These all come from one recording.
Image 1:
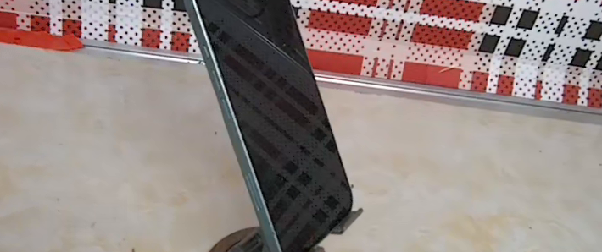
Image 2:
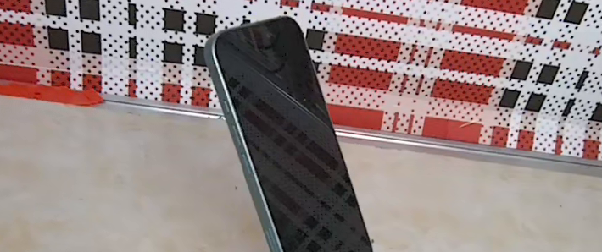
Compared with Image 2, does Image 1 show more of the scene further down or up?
Down
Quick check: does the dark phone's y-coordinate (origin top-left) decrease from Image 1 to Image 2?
No
